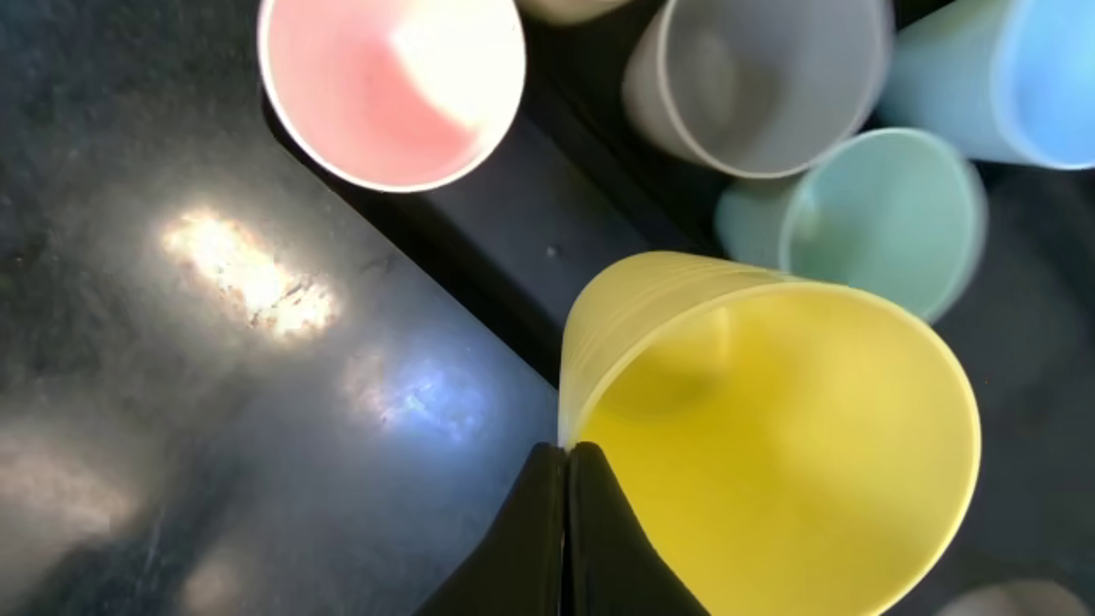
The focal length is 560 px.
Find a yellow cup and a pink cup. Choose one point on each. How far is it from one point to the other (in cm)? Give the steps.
Yellow cup: pixel (765, 394), depth ≈ 15.8 cm
Pink cup: pixel (394, 74), depth ≈ 23.4 cm
Gap across the image ≈ 17.6 cm
Depth gap = 23.4 − 15.8 = 7.6 cm
Distance = √(gap across the image² + depth gap²) = √(17.6² + 7.6²) = 19.2 cm
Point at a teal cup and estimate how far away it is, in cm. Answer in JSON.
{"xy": [911, 225], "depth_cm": 22.0}
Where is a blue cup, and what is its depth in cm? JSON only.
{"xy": [989, 86], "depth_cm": 26.2}
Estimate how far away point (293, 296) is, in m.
0.263
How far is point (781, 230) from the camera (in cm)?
20.7
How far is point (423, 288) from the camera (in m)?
0.272
